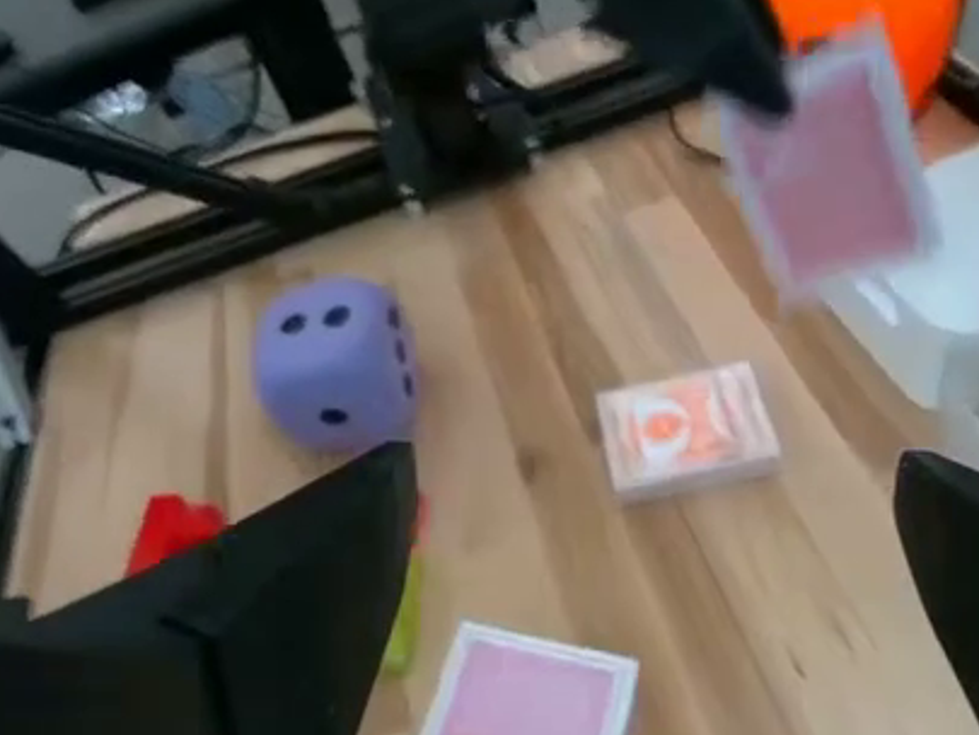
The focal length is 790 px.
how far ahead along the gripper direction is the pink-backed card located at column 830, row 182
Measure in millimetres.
Around 199 mm forward.
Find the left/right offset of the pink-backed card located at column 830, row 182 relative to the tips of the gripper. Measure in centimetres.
8 cm to the right, roughly.
